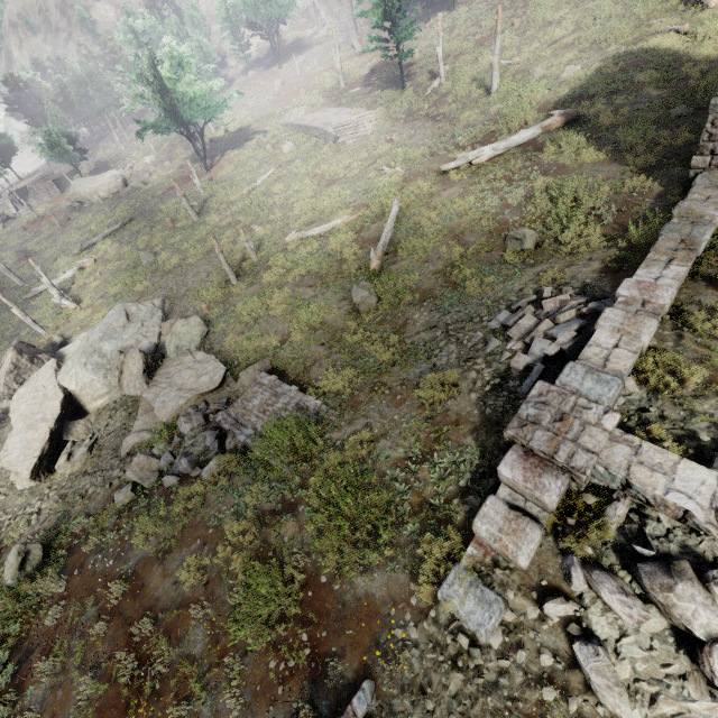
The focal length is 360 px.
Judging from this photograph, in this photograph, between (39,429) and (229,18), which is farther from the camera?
(229,18)

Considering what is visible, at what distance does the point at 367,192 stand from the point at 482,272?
30.5 ft

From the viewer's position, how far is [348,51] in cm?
4453

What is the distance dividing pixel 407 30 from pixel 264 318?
2502 centimetres

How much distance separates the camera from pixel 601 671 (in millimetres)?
4441

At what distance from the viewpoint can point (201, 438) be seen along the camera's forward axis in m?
10.5

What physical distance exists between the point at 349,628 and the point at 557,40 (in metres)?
31.1

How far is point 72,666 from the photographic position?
7.11 meters

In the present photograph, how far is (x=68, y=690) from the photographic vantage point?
6.84 m

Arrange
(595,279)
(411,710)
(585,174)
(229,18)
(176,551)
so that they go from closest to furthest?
(411,710)
(176,551)
(595,279)
(585,174)
(229,18)

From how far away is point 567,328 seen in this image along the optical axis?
25.0 ft

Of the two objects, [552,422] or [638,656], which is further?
[552,422]

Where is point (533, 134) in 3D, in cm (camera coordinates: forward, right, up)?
(1446, 703, 906)

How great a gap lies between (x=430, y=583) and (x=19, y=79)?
108956 millimetres

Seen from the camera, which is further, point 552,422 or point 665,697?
point 552,422

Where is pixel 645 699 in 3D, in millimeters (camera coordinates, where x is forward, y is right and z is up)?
(4230, 3378, -4012)

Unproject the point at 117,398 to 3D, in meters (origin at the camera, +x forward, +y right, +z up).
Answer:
(14.29, -9.62, -1.59)

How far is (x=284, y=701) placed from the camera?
18.6 feet

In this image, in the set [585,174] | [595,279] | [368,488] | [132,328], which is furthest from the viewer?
[132,328]

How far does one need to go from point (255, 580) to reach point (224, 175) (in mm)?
34327

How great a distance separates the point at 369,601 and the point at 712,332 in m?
7.86

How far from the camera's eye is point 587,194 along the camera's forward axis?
1127cm

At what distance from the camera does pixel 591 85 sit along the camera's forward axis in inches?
590
